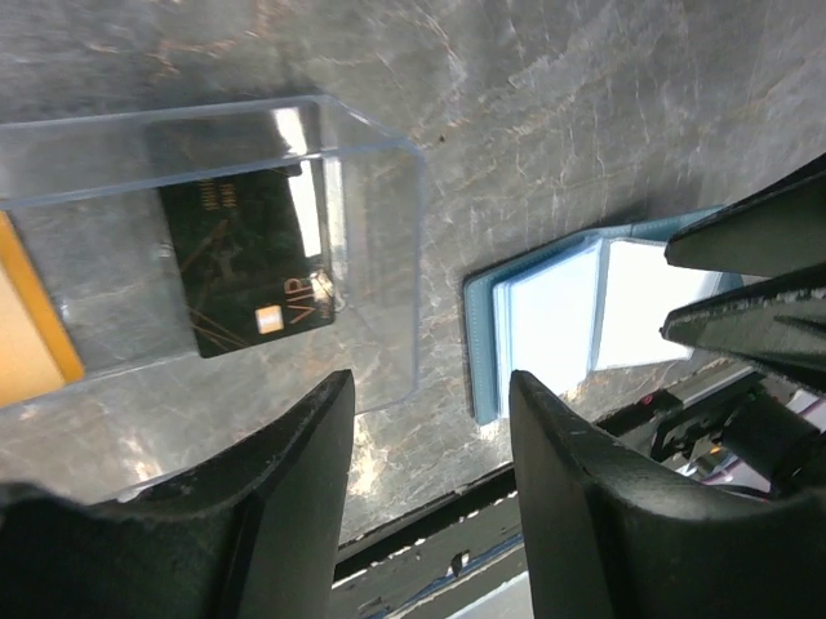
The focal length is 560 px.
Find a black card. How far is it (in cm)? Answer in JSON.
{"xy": [249, 244], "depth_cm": 20.0}
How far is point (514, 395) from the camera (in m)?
0.132
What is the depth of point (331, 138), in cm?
20.4
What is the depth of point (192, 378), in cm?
22.6
